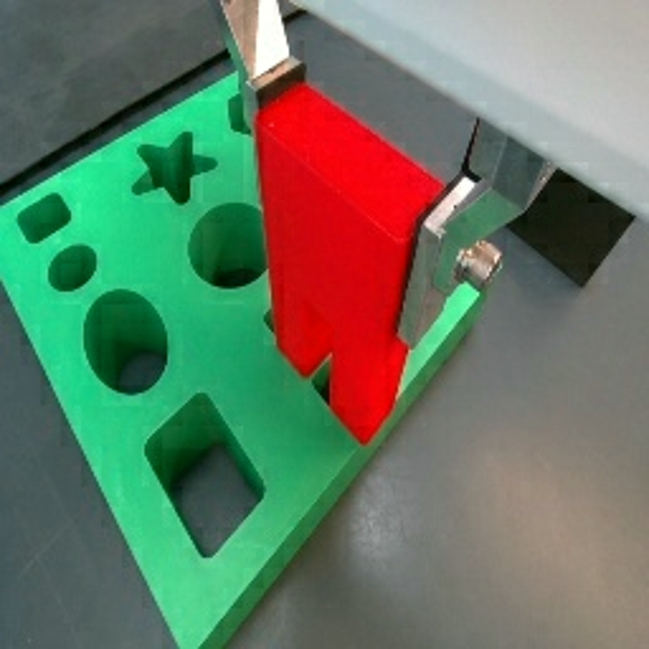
Which is the far one, point x=173, y=343 or point x=97, y=467?
Farther: point x=173, y=343
What's the range from the camera to point x=34, y=100?
Approximately 31.6 centimetres.
Between point x=556, y=424 and point x=41, y=523, which is at greater depth?
The farther one is point x=556, y=424.
How far does the camera sit from point x=95, y=49?
It's 33.6 centimetres away.
Distance of point x=325, y=513 from the lens?
Around 21.4 centimetres.
Let me check the distance from point x=95, y=49 to point x=97, y=467.
Roughly 29.1 centimetres.
If you stretched a string from point x=556, y=424 straight to point x=41, y=523, how long would it be?
About 30.8 centimetres apart.
Give me the direct distance from point x=325, y=513 to point x=34, y=100.
Best guess: 33.0 centimetres.
